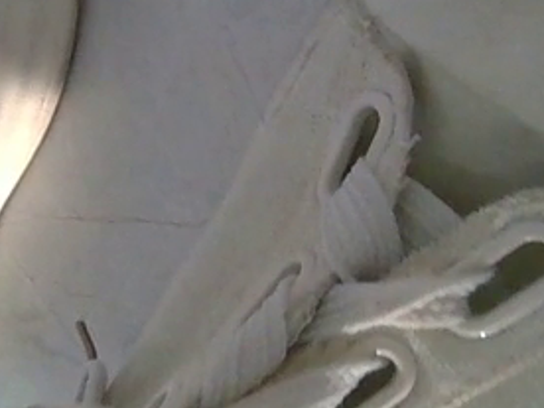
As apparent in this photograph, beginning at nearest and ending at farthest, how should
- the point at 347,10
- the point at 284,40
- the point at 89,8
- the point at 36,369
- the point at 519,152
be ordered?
the point at 519,152, the point at 347,10, the point at 284,40, the point at 89,8, the point at 36,369

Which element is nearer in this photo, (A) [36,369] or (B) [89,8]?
(B) [89,8]

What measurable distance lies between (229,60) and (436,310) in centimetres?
11.9

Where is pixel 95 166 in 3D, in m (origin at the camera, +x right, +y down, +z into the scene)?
(-0.062, -0.013, 0.265)

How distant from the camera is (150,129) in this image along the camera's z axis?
0.247 metres

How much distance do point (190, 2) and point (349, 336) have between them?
0.135 meters

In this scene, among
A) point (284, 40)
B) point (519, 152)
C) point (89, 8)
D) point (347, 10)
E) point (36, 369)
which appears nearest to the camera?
point (519, 152)

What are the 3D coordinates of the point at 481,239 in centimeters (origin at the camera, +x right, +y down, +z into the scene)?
(3.2, 0.5, 12.7)

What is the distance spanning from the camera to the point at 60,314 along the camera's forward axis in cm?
28.2

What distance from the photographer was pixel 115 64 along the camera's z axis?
255mm

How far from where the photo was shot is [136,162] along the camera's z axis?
25.2 centimetres

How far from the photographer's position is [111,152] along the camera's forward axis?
0.850 ft

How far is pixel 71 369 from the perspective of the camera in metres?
0.279

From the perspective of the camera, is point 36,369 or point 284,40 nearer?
point 284,40

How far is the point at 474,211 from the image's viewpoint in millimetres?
129

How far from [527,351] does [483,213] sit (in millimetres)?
22

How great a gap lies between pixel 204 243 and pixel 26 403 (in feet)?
0.549

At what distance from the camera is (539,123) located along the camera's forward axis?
12.4 centimetres

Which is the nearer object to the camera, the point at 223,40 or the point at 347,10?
the point at 347,10

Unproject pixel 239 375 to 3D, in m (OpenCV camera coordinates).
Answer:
(-0.006, 0.029, 0.134)

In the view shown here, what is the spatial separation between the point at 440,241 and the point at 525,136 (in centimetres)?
2.1

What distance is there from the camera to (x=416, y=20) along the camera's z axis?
0.444 feet

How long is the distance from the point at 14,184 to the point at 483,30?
21.1cm
